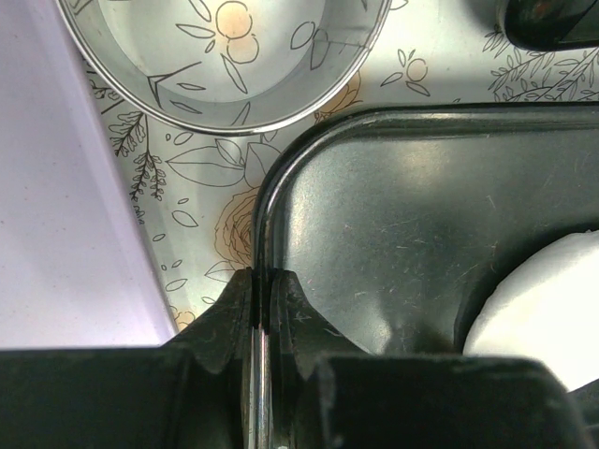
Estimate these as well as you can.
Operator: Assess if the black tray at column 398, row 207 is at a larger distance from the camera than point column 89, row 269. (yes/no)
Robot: yes
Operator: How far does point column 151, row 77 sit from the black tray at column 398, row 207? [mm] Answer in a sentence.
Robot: Taking depth into account, the black tray at column 398, row 207 and point column 151, row 77 are 99 mm apart.
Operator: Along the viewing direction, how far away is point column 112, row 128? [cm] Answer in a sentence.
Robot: Seen from the camera, point column 112, row 128 lies at a depth of 11.8 cm.
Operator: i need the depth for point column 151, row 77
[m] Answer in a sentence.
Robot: Measured from the camera, point column 151, row 77 is 0.116 m away.
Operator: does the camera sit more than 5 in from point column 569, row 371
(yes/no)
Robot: yes
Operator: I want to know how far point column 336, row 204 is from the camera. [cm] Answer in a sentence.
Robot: From the lens, point column 336, row 204 is about 15.1 cm away.
